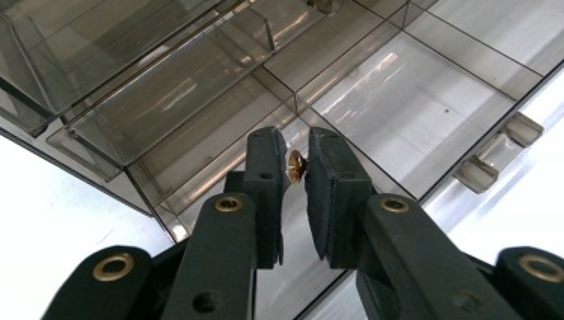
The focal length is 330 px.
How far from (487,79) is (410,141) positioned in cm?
4.8

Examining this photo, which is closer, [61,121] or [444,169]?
[61,121]

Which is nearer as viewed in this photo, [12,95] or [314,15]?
[12,95]

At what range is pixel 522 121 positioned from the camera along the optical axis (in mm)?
121

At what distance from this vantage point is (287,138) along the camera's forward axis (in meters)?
0.154

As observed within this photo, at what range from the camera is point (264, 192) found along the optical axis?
0.077 metres

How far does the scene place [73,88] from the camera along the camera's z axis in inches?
3.44

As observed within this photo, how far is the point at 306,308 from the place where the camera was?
12.2 centimetres

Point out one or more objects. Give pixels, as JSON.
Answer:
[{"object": "lid", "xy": [101, 40]}]

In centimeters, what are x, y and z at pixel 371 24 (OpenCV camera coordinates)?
(4.8, -7.2, 17.4)

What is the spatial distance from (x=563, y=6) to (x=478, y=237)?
127 millimetres

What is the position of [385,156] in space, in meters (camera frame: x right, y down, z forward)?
(0.045, -0.002, 0.143)

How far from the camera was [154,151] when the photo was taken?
160 mm

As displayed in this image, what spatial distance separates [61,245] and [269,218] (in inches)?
4.83

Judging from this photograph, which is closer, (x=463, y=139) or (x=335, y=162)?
(x=335, y=162)

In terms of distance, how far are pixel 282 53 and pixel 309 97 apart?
0.032 metres

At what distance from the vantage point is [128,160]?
11.5 centimetres

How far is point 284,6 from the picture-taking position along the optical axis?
115 millimetres
